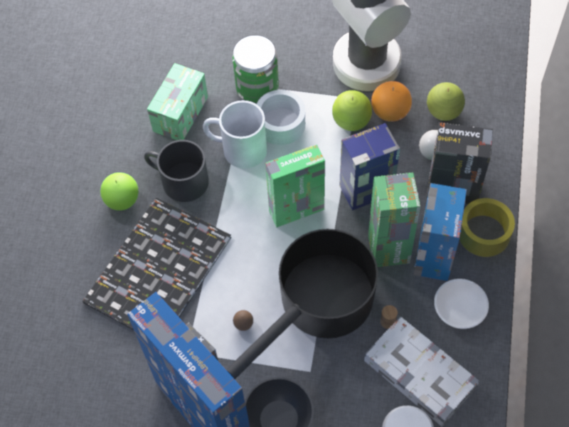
1. Tell me the distance from the viewpoint to the box near (296, 185). Report lengths in meters. Roughly is fine. Number only.
1.7
2. How far is point (405, 356) from me, looking through this camera (meters)? Roughly is fine. Number only.
1.7
3. How far is the box near (296, 185) away from point (95, 85) (meters)? Roughly is fine. Number only.
0.5
4. point (95, 85) or point (380, 134) nearer to camera
point (380, 134)
5. Checking: how far is point (99, 277) from my camera right now (meters)? Roughly is fine. Number only.
1.8
6. Determine whether point (229, 150) is positioned at a distance of less than 4 metres from the camera.
Yep.
7. the depth at point (176, 18) (meters)? Roughly is fine. Number only.
2.1
